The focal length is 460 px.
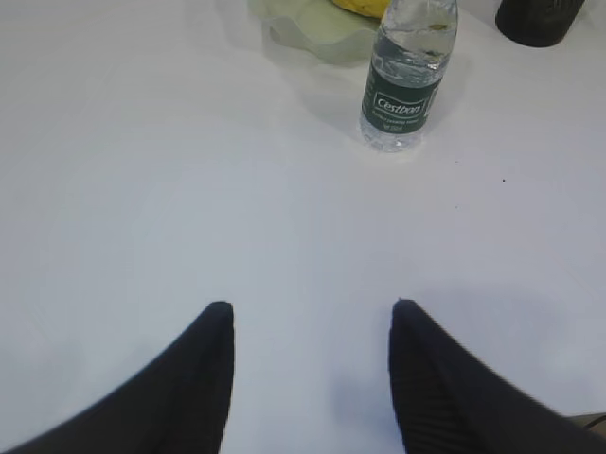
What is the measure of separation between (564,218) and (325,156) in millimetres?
215

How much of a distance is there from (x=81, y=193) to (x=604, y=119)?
1.649ft

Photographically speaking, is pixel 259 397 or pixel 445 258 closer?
pixel 259 397

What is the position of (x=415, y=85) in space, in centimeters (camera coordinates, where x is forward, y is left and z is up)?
(36.6, -8.8, 9.9)

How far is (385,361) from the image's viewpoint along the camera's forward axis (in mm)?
337

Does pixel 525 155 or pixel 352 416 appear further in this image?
pixel 525 155

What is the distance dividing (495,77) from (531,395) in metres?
0.323

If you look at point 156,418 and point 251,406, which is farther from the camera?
point 251,406

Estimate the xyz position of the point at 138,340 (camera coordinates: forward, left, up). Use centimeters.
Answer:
(34.1, 12.0, -9.4)

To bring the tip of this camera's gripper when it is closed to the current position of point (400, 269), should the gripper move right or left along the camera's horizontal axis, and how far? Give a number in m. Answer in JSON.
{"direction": "right", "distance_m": 0.076}

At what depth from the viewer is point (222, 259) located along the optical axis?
378mm

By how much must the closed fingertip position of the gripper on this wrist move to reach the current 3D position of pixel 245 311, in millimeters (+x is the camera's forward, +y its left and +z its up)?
(235, 46, -45)

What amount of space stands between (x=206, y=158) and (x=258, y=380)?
0.206 m

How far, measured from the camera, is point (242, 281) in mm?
368

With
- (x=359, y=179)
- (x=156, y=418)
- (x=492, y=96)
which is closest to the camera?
(x=156, y=418)

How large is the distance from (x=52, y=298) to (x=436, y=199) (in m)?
0.323

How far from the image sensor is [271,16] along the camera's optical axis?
0.531 meters

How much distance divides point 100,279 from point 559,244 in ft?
1.225

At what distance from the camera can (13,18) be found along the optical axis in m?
0.529

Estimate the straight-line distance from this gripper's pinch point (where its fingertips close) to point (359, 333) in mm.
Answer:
239

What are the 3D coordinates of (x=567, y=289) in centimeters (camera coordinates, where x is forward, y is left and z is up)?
(37.1, -20.9, -6.2)

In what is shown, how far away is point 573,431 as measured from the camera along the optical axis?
66mm

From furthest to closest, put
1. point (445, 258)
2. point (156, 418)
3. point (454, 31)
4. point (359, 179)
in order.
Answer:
point (359, 179) → point (445, 258) → point (454, 31) → point (156, 418)

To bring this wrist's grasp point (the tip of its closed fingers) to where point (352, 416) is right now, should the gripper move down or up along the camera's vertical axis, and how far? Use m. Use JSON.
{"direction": "down", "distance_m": 0.107}

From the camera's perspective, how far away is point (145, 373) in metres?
0.084

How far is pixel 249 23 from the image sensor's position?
535 millimetres

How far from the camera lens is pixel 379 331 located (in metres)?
0.349
